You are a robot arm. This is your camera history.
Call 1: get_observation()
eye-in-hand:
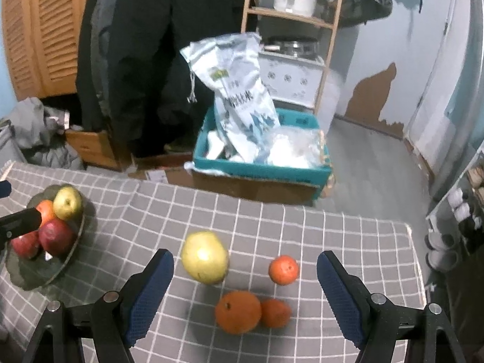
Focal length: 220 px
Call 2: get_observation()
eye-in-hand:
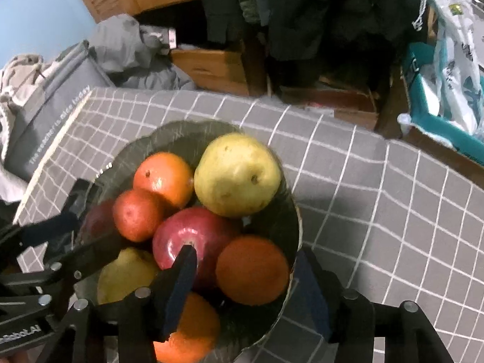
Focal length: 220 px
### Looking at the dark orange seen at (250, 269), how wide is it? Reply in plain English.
A grasp on the dark orange seen at (250, 269) requires a jaw opening of about 4.6 cm.

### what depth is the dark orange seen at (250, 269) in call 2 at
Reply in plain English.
Along the camera's viewing axis, the dark orange seen at (250, 269) in call 2 is 12.2 cm out.

